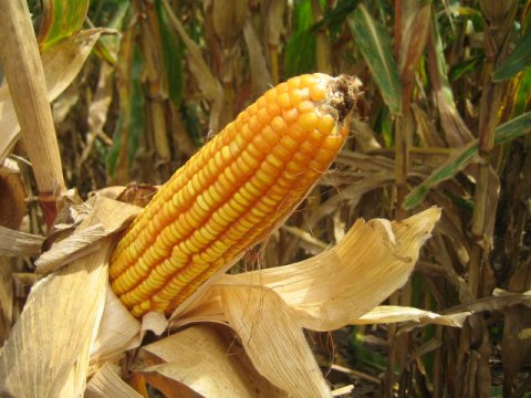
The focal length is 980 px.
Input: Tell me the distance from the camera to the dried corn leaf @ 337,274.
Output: 561 millimetres
